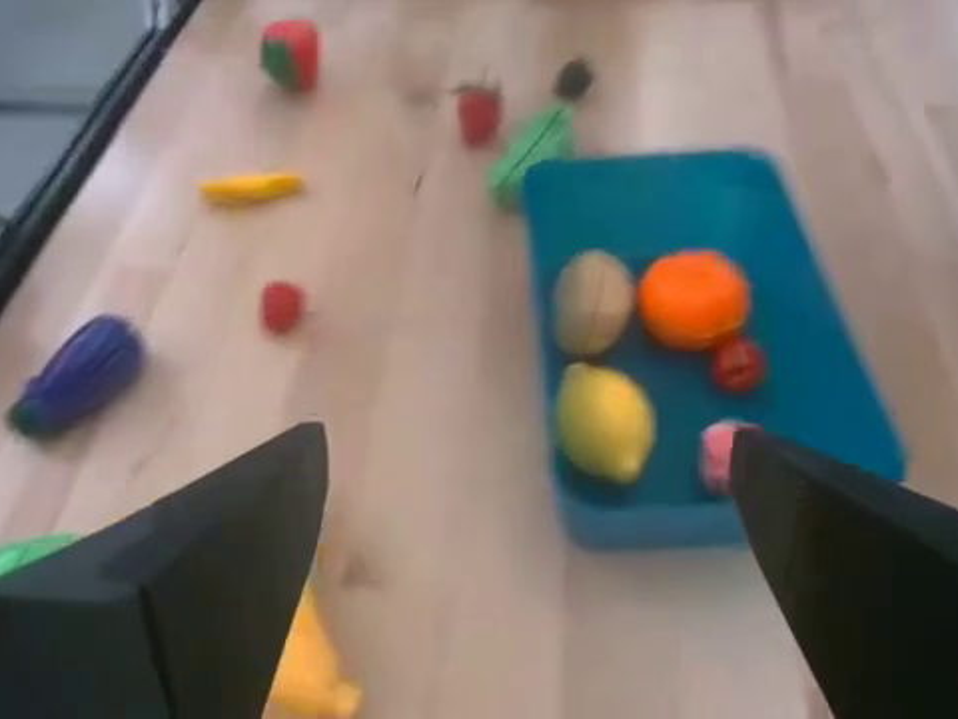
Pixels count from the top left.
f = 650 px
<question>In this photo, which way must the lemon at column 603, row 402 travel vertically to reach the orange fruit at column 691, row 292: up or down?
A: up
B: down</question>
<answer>A: up</answer>
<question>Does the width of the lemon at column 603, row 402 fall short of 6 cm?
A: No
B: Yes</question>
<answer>B: Yes</answer>
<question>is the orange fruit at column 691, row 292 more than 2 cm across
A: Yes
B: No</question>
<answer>A: Yes</answer>
